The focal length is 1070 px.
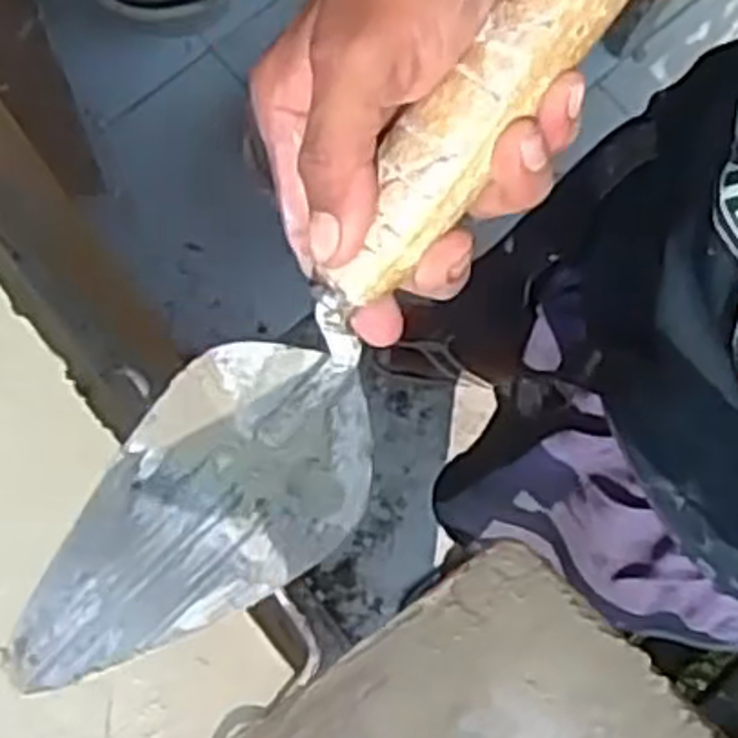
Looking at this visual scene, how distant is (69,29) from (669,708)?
1.467 meters

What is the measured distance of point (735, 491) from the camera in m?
0.463

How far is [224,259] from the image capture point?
4.961 feet

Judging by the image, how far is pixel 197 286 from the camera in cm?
148.4

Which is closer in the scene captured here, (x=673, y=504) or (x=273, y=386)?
(x=273, y=386)

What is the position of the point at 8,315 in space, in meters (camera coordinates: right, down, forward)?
(-0.141, -0.021, 0.410)

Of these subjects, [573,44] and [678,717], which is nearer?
[678,717]

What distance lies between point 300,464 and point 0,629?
0.414ft

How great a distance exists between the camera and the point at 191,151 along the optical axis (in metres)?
1.539

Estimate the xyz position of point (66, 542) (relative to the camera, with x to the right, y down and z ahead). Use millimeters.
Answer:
(-112, 64, 393)

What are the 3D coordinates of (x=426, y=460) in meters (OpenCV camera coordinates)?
(0.076, 0.123, 1.443)

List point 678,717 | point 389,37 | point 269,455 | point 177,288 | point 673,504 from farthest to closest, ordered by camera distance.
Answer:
1. point 177,288
2. point 673,504
3. point 269,455
4. point 389,37
5. point 678,717

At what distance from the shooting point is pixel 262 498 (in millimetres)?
380

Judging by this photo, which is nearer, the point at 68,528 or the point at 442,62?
the point at 442,62

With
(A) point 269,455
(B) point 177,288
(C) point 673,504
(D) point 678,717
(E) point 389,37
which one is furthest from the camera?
(B) point 177,288

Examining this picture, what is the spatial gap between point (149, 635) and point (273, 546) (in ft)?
0.176

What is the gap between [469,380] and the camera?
144.0 centimetres

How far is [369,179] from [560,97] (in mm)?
63

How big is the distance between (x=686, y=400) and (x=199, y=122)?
120.8 centimetres

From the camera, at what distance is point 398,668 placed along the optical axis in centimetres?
24.8

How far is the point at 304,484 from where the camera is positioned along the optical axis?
0.377 m

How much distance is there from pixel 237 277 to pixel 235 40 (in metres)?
0.360

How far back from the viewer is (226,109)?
1555 mm
